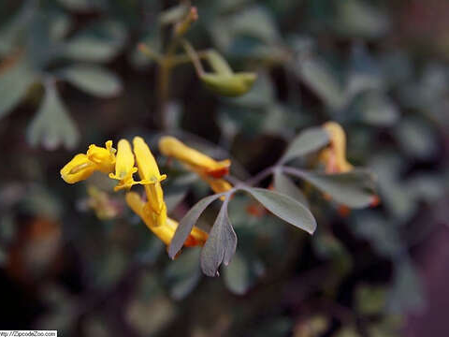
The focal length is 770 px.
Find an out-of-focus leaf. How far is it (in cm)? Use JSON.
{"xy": [345, 186], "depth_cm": 16.2}
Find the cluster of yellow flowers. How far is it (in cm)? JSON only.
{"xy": [148, 178], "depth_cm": 13.7}
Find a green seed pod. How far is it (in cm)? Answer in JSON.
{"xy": [229, 83], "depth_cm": 15.6}
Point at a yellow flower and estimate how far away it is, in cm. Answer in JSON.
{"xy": [151, 181], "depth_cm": 13.6}
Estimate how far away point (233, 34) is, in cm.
20.2
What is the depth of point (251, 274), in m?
0.170
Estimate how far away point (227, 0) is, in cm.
20.4
